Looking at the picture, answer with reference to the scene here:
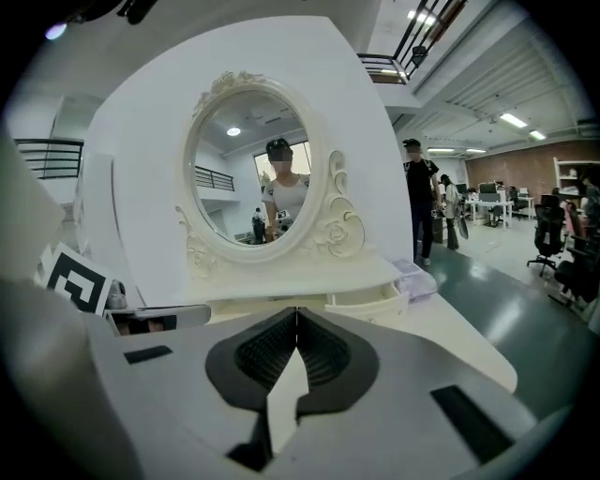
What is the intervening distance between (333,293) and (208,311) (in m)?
0.250

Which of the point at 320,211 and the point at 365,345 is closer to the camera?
the point at 365,345

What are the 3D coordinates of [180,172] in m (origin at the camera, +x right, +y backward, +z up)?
(-0.447, -0.416, 0.249)

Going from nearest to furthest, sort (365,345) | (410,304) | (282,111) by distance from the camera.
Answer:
(365,345)
(410,304)
(282,111)

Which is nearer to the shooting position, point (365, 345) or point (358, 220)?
point (365, 345)

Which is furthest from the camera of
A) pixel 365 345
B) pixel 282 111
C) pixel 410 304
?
pixel 282 111

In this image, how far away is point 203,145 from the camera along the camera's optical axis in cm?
42.7

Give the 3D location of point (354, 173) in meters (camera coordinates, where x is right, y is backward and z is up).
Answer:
(0.167, -0.380, 0.191)

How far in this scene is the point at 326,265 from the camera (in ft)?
1.390

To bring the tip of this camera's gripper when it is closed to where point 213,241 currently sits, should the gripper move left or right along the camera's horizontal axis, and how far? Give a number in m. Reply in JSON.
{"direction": "left", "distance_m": 0.291}

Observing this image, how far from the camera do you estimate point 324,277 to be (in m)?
0.355

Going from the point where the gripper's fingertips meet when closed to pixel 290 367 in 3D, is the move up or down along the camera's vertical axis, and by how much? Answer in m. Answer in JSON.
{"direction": "down", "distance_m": 0.192}

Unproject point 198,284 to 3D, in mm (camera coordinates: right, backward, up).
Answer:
(-416, -503, -192)

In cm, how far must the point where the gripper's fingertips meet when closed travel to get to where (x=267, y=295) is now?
26.7

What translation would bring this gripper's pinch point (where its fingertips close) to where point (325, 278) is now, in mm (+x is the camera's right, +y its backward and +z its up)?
(77, -241, -49)

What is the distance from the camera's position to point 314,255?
0.426m

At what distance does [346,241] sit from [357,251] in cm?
4.8

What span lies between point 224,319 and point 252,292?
0.168 meters

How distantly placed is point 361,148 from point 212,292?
2.115 feet

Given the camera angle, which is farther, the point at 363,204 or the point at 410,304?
the point at 363,204

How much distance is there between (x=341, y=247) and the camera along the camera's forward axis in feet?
1.326

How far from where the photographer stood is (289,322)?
9.0 centimetres

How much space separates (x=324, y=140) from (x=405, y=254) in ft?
1.468

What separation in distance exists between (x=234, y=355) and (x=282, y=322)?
0.040 meters

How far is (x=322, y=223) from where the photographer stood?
399 mm

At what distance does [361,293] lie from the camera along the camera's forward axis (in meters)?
0.327

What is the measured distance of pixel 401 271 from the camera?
1.043 ft
